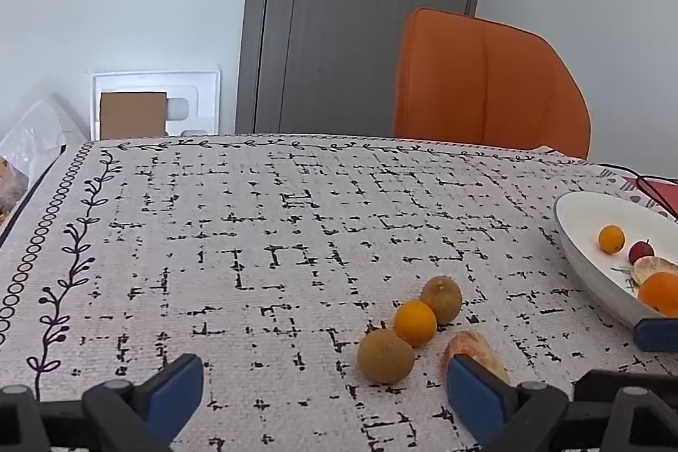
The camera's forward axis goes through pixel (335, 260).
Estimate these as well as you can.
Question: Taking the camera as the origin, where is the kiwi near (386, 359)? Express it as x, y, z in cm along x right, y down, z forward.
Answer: (2.8, 5.2, 21.7)

